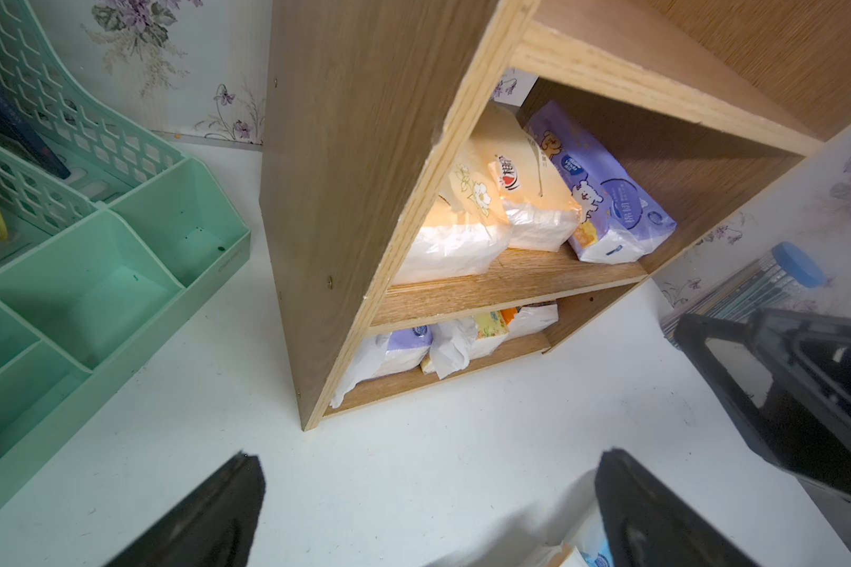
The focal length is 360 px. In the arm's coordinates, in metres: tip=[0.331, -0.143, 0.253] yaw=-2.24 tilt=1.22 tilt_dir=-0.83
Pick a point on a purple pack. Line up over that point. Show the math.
Purple pack: pixel (626, 224)
Going straight down, the gripper lands at: (300, 552)
Gap right in the picture ≈ 0.198 m
Gap up in the picture ≈ 0.205 m
Picture right, in the arm's axes = (cos(yaw), sin(yaw)) = (cos(-2.24), sin(-2.24)) = (-0.620, -0.784)
Picture up, in the arm's axes = (-sin(yaw), cos(yaw)) = (0.784, -0.620)
Move = gap right × picture right + gap up × picture up = 0.198 × (-0.620, -0.784) + 0.205 × (0.784, -0.620) = (0.038, -0.282) m
Target = tip + move = (0.331, -0.143) + (0.038, -0.282) = (0.369, -0.425) m
Length of the move = √(0.038² + (-0.282)²) = 0.285 m
Lined up before the move (within 0.02 m)? 0.285 ≥ 0.02, so no
